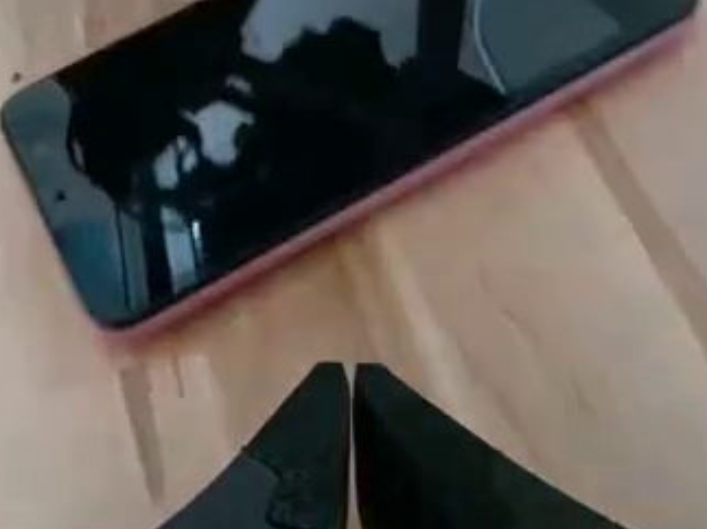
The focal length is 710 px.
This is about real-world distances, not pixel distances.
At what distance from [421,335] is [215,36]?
0.09 m

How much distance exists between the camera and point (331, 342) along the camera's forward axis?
5.64 inches

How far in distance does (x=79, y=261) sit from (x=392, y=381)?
0.08 meters

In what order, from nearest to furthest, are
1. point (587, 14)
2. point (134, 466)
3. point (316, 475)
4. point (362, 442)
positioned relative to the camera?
point (316, 475) < point (362, 442) < point (134, 466) < point (587, 14)

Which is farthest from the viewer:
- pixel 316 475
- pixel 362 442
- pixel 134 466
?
pixel 134 466

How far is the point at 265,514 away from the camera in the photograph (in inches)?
2.39

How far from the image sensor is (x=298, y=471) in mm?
70

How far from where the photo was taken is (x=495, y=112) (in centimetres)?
16.1

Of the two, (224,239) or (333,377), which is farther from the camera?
(224,239)

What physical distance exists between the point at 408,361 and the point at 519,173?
0.05 meters

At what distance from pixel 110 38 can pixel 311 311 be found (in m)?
0.10

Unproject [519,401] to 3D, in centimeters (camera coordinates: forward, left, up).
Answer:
(13.6, -3.1, -2.6)

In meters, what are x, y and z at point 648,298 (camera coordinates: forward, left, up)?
(0.145, -0.058, -0.007)

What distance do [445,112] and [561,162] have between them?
28mm

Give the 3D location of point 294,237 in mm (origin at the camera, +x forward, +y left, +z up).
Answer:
(148, 13, 6)

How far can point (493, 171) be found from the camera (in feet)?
0.53

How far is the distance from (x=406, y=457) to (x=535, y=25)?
0.13 m

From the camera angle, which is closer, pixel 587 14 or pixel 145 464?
pixel 145 464

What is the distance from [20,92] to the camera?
6.76 inches

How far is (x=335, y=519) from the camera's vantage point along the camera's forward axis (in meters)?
0.06

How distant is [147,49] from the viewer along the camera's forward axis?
0.577ft

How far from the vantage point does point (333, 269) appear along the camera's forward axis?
5.96 inches

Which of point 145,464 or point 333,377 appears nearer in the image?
point 333,377
